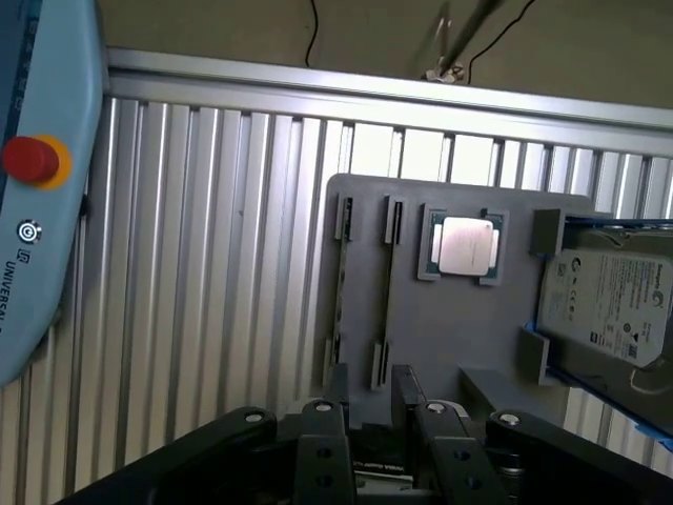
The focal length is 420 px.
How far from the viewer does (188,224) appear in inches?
13.03

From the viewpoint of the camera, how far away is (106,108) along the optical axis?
31.9 cm

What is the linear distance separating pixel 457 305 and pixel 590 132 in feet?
0.572

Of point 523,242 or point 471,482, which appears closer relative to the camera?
point 471,482

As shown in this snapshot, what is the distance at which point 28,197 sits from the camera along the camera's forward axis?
0.283m

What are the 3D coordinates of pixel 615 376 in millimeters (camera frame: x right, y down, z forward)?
(160, 68, 234)

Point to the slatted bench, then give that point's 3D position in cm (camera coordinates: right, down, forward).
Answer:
[211, 264], at (-9.8, 0.6, 32.9)

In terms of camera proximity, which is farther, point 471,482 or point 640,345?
point 640,345

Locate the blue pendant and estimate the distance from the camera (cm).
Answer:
[42,210], 28.4 cm

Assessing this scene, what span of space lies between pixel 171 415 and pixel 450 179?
0.294 m

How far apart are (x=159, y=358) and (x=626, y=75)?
1.410 meters

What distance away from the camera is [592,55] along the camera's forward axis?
1160 millimetres

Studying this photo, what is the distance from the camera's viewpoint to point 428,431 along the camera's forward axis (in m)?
0.096

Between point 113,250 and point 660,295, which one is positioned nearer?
point 660,295

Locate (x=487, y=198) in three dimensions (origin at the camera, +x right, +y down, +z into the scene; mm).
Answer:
(117, -46, 318)

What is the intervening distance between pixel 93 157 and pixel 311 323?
21.7cm

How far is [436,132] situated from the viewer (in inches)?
12.77

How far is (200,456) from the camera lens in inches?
3.34

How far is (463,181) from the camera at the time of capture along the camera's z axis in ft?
1.066
